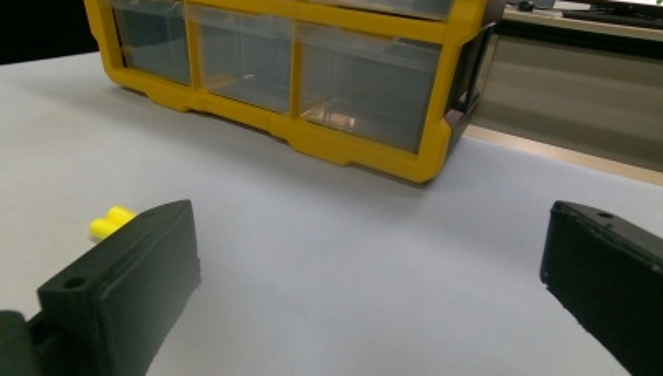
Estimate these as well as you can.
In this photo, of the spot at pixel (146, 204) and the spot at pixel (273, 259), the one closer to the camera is the spot at pixel (273, 259).
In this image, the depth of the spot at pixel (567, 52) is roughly 121.2 cm.
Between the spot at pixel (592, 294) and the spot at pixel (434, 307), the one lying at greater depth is the spot at pixel (434, 307).
